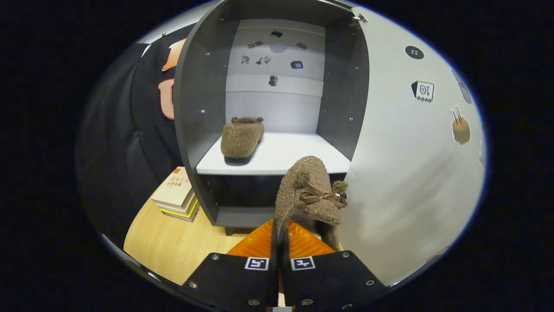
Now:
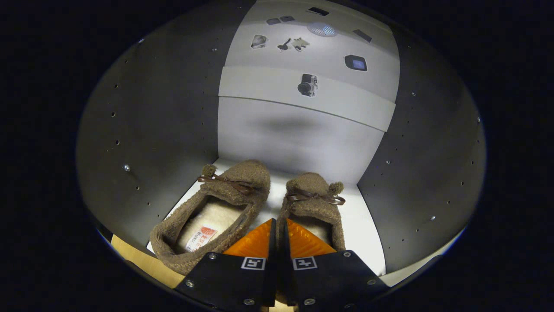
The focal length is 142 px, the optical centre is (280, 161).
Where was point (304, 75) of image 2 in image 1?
[270, 76]
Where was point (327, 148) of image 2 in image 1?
[290, 111]
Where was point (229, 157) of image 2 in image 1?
hidden
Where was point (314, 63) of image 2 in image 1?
[275, 69]
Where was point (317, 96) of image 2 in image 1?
[279, 85]
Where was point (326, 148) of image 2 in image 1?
[289, 112]
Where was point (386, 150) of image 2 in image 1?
[324, 106]
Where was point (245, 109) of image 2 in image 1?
[242, 97]
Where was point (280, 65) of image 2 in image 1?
[258, 72]
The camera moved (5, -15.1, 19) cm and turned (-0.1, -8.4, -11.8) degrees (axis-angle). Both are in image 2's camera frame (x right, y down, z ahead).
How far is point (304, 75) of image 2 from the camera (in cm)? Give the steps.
In image 1: (270, 76)
Lens distortion: too large to triangulate
Estimated depth ≈ 19.1 cm
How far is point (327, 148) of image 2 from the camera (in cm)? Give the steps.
In image 1: (290, 111)
Lens distortion: too large to triangulate
Estimated depth ≈ 25.8 cm
